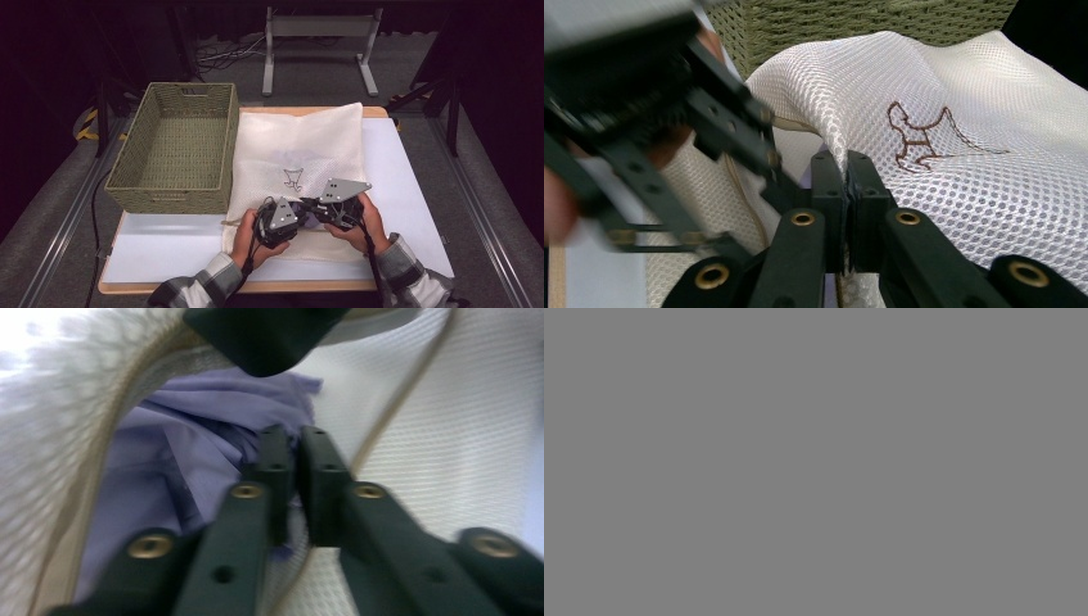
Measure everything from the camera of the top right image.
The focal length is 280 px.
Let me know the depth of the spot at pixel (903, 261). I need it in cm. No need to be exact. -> About 6 centimetres.
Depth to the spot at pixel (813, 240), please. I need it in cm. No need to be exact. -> About 6 centimetres.
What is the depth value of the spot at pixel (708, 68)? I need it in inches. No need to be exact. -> About 5 inches.
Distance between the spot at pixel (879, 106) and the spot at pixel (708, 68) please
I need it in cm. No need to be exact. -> About 11 centimetres.
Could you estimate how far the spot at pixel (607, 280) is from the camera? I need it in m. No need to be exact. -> About 0.17 metres.
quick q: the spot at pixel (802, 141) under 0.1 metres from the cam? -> No.
